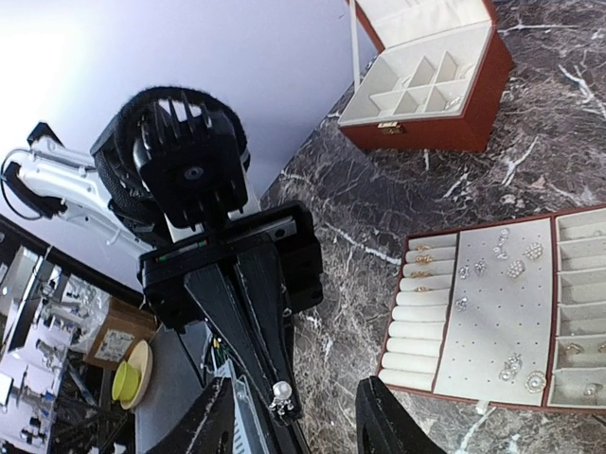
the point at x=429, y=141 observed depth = 37.4 centimeters.
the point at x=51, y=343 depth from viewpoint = 288.1 centimeters.
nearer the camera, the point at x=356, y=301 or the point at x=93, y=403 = The point at x=356, y=301.
